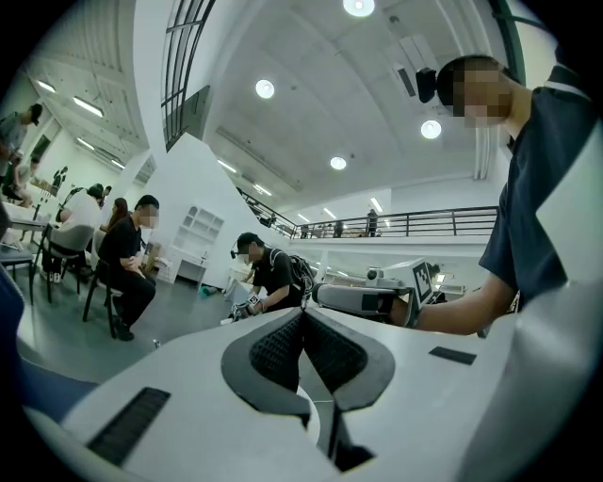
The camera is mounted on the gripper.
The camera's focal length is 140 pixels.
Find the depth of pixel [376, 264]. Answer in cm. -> approximately 542.4cm
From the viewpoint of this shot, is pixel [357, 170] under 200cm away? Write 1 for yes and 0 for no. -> 0
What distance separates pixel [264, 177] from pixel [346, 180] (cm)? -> approximately 516.3cm
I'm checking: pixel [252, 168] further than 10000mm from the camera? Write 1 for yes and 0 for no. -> 0
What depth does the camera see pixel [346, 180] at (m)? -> approximately 6.899m
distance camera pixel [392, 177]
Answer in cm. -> approximately 534.4cm
